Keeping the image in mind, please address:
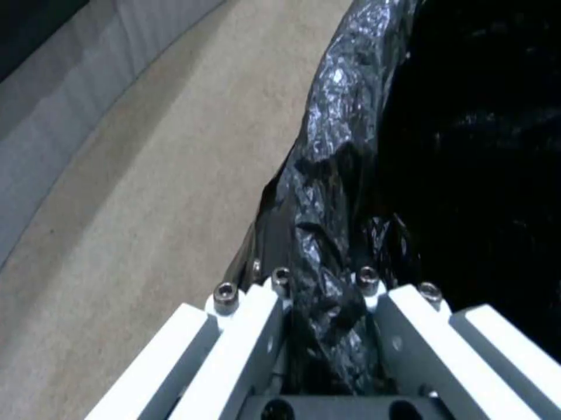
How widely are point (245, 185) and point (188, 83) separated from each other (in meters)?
0.245

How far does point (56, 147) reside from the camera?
48.9 centimetres

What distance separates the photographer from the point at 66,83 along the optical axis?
0.475 m

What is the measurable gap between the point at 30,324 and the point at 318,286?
0.506 meters

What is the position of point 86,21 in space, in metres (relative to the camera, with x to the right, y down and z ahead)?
(-0.325, -0.233, 0.470)

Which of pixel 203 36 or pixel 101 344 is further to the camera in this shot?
pixel 203 36

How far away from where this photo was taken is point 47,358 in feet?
1.293

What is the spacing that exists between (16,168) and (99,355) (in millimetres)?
248

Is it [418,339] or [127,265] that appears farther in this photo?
[127,265]

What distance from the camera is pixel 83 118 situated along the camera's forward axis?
528mm

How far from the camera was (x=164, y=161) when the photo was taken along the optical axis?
0.545 m

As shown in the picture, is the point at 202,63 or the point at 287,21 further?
the point at 287,21

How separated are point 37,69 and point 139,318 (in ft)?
1.053

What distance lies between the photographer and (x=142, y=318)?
428 millimetres

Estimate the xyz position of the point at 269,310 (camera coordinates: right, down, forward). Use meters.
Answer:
(-0.003, 0.023, 0.085)

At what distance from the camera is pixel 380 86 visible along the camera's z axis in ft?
0.417

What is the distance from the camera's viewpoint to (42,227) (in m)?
0.470
